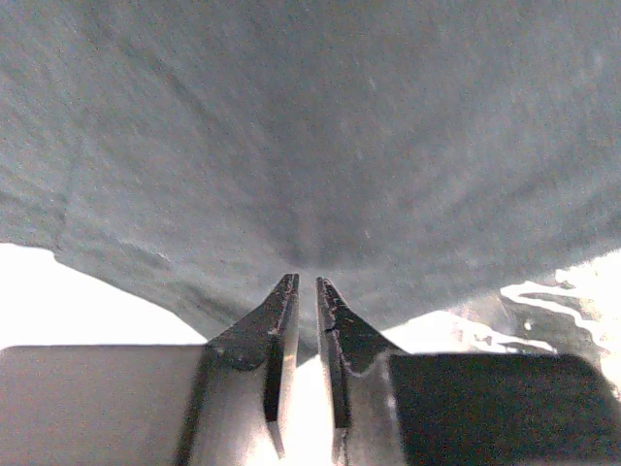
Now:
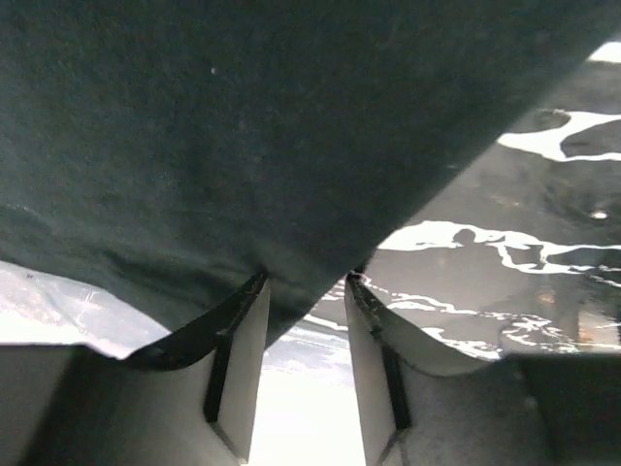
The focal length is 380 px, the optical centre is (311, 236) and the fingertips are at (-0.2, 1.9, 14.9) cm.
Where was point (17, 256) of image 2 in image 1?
[117, 279]
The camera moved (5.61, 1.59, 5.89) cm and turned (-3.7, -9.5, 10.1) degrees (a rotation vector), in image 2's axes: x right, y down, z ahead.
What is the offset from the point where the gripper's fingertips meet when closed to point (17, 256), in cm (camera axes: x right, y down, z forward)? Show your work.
In image 1: (117, 279)
Lens distortion: small
Corrected for the turn = (117, 279) rotated by (3.7, 9.5, -10.1) degrees = (199, 278)
Shift in x = 199 − 17 = 182 px
Pixels from centre = 199 − 311 = -112 px
Depth = (focal length × move right − pixels from centre × move ahead) ÷ shift = (380 × 5.61 − (-112) × 5.89) ÷ 182 = (2131.8 − (-659.68)) ÷ 182 = 2791.48 ÷ 182 = 15.3 cm
Right of the camera ≈ -12.0 cm
Down from the camera ≈ 0.8 cm
Offset = (right, down, depth) − fingertips = (-12.0, 0.8, 15.3) − (-0.2, 1.9, 14.9) = (-11.8, -1.1, 0.4) cm
Between the fingers? no
